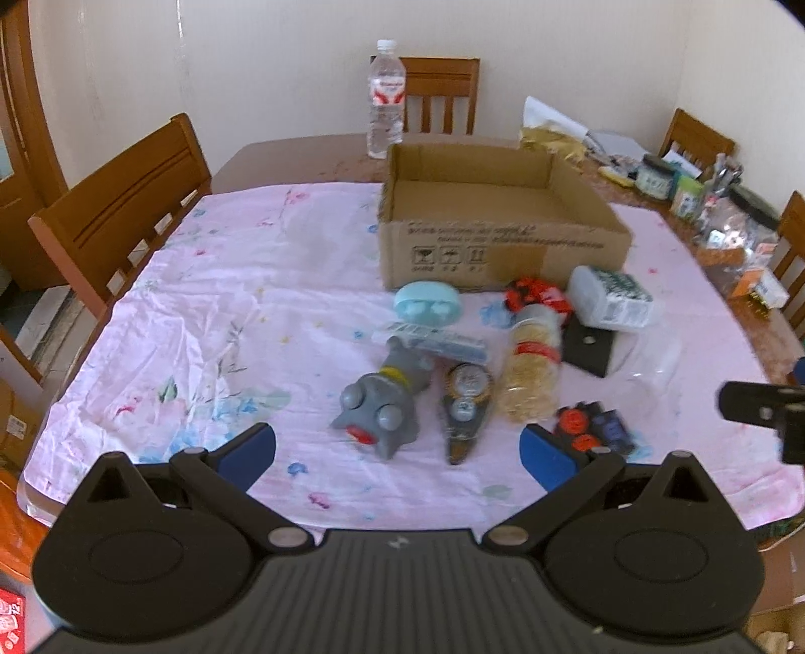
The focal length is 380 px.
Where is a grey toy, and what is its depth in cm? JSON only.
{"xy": [378, 414], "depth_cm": 23.3}
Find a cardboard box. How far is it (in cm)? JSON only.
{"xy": [498, 230], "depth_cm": 31.2}
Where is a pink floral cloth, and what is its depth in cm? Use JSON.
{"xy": [255, 314], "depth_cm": 33.8}
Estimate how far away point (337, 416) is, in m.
0.252
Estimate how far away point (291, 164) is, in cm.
61.4
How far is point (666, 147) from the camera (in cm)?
114.7
